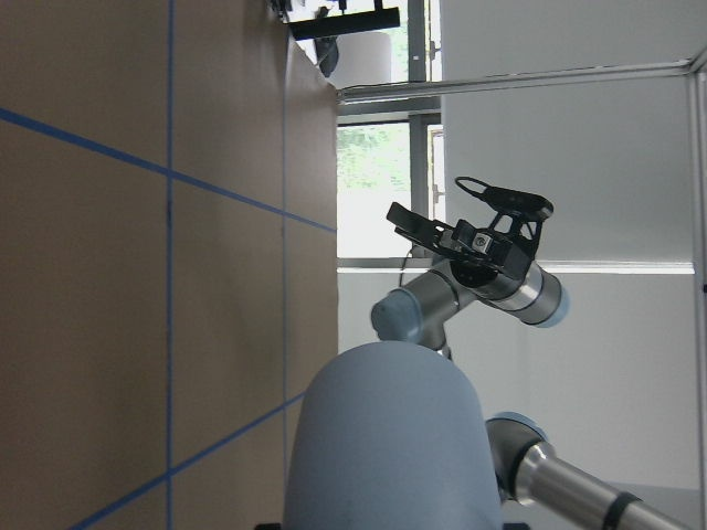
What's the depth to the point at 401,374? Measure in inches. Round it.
That's 8 inches.
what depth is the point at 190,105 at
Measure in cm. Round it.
About 71 centimetres from the camera.
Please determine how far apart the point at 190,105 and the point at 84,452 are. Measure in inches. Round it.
approx 18 inches
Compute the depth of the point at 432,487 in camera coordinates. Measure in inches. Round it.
6 inches or so.
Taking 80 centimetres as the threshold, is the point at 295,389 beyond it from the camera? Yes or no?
Yes
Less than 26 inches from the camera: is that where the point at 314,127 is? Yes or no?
No
